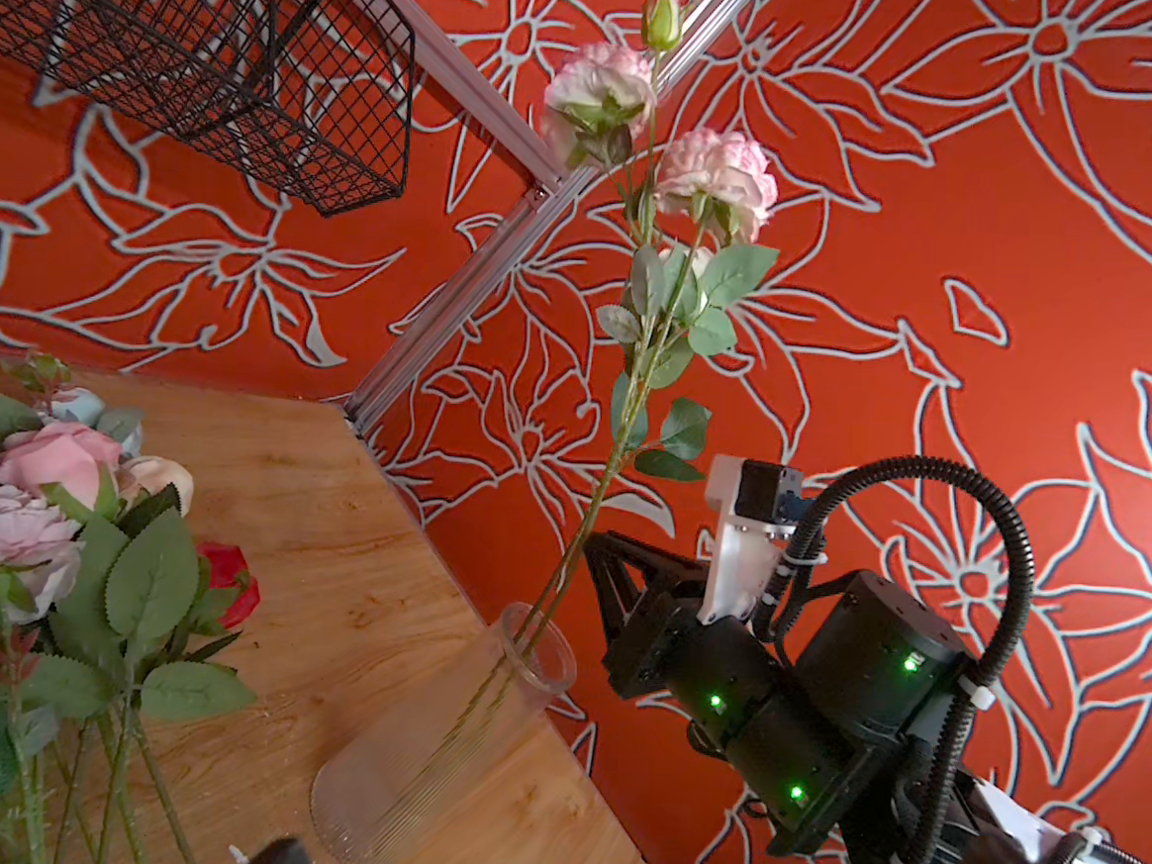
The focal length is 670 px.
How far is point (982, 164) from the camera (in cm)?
69.0
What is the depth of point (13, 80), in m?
0.421
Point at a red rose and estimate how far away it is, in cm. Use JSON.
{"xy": [232, 575], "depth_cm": 48.8}
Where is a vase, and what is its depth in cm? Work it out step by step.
Location: (416, 761)
Edges: (324, 847), (563, 637)
Apparent size = √((563 - 324)² + (847 - 637)²) = 318 px
Physical size ≈ 21.4 cm
Depth = focal length × physical size / apparent size = 670 × 21.4 / 318 = 45.1 cm
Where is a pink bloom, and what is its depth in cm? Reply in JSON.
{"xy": [47, 455], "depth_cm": 37.4}
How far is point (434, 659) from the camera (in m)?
0.686
